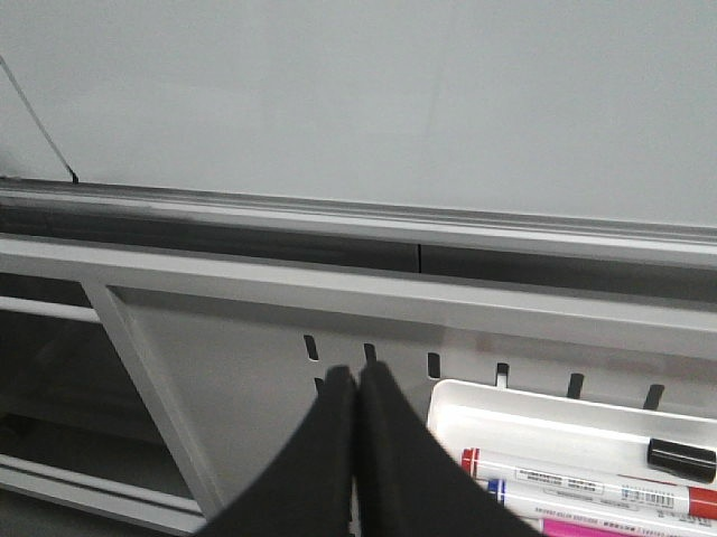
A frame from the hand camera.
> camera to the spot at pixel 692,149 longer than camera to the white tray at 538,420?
No
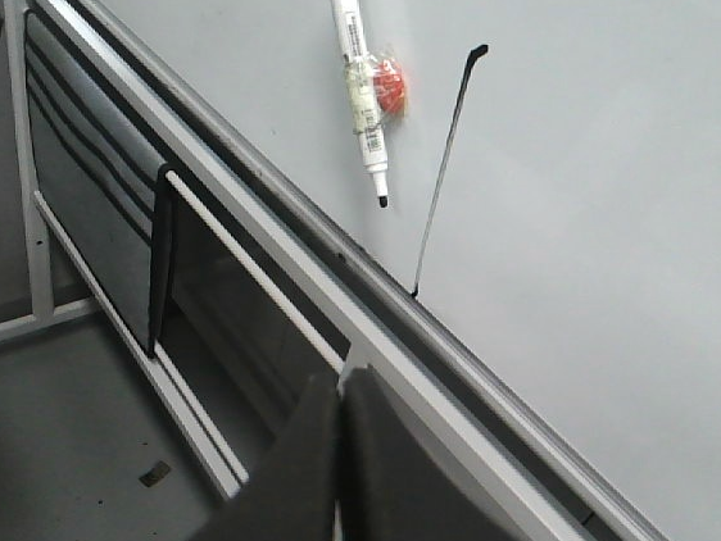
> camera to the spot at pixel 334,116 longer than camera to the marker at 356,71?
Yes
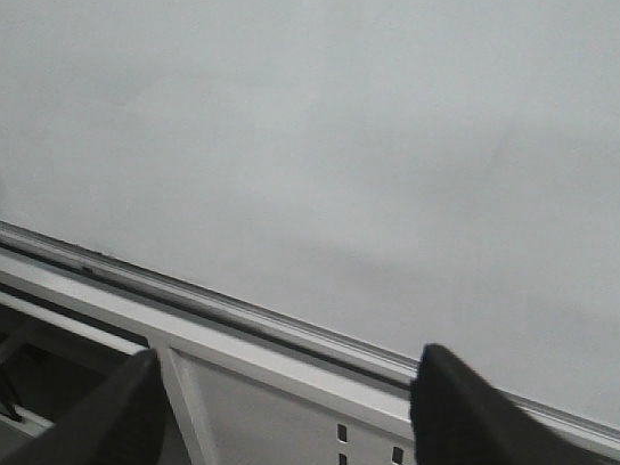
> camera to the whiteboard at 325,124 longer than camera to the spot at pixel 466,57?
Yes
